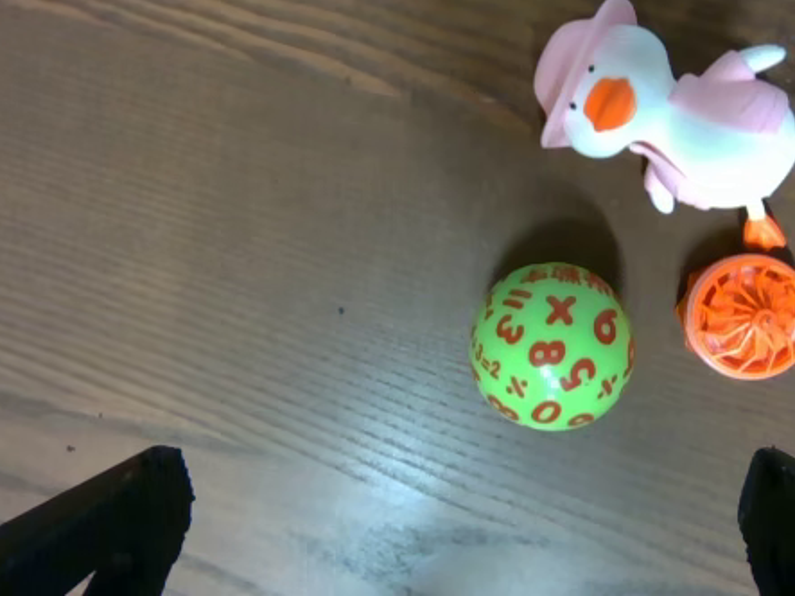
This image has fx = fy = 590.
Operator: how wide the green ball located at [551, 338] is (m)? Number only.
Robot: 0.060
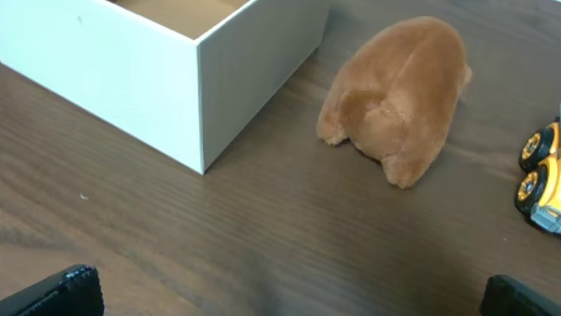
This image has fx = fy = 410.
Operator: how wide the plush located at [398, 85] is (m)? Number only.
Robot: 0.075
